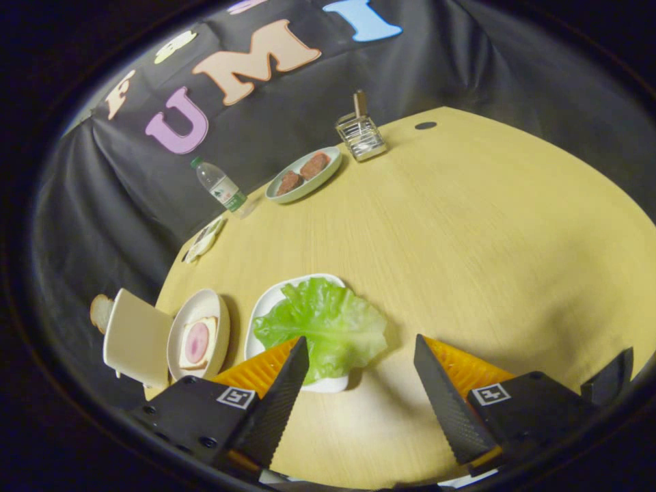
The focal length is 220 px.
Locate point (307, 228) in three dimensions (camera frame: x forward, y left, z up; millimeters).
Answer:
(368, 34, 33)

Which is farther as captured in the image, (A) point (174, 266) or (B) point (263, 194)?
(A) point (174, 266)

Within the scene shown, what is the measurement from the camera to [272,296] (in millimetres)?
277

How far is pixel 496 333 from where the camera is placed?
0.396 feet

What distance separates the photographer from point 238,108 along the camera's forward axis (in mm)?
637

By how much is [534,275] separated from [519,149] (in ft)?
0.867

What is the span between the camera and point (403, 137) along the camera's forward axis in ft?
1.482

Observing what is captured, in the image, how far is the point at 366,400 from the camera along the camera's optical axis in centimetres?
13.9

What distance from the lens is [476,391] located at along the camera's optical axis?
0.178 feet

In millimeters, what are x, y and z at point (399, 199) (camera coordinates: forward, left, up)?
(293, -97, 74)

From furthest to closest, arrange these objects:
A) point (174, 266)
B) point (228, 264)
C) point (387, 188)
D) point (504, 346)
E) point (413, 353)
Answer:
1. point (174, 266)
2. point (228, 264)
3. point (387, 188)
4. point (413, 353)
5. point (504, 346)

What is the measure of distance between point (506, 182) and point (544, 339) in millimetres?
222

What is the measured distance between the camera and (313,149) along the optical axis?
30.33 inches

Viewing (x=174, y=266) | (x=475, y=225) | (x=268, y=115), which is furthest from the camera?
(x=174, y=266)

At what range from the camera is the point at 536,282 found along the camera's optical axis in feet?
0.402

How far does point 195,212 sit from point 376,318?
3.487 feet

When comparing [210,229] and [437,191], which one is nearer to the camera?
[437,191]

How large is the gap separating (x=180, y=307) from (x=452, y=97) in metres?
1.083

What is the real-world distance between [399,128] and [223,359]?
2.284 feet

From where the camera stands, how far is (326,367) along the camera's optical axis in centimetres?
16.1

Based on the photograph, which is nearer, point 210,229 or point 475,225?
point 475,225

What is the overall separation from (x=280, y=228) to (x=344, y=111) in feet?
1.849

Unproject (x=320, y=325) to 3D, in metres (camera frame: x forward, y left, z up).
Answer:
(0.190, 0.009, -0.081)
